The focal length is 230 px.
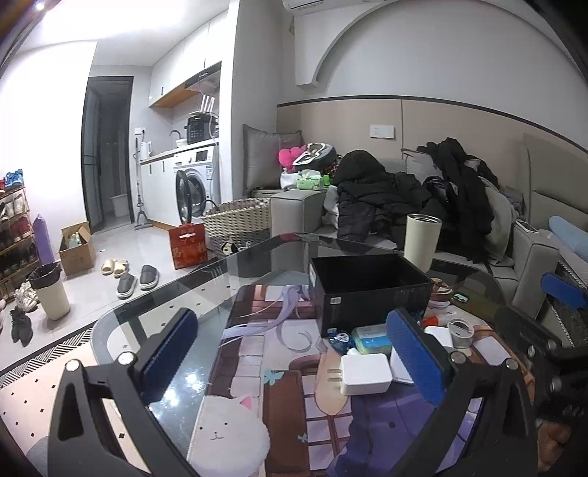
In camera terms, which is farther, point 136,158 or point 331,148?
point 136,158

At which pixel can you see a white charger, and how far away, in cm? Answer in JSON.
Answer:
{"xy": [365, 374], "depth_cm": 20.3}

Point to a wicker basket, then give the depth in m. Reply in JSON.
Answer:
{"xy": [239, 220], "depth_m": 1.213}

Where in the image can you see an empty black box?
(368, 290)

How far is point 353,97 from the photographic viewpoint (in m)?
1.34

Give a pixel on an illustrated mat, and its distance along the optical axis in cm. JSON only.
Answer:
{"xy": [257, 367], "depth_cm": 24.2}

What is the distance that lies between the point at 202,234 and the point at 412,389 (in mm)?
1494

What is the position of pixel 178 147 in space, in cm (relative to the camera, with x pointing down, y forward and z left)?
(-92.0, 180.6, 108.0)

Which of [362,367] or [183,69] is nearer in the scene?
[362,367]

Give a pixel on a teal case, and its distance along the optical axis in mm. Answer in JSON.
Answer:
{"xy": [371, 338], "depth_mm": 262}

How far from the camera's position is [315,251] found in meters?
0.66

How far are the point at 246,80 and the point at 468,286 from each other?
176.5cm

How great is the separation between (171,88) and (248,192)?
1798 mm

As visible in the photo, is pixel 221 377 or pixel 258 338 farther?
pixel 258 338

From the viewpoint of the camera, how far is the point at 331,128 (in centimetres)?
151.1

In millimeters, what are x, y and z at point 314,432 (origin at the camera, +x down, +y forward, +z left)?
(179, 159, -21)

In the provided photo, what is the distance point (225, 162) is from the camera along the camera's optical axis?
1.45 meters

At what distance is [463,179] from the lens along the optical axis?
2.332 feet

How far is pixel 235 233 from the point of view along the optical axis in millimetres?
1239

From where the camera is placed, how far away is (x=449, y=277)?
0.44 m

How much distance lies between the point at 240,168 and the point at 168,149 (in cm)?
196.4

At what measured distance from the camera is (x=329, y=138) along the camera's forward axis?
5.054ft
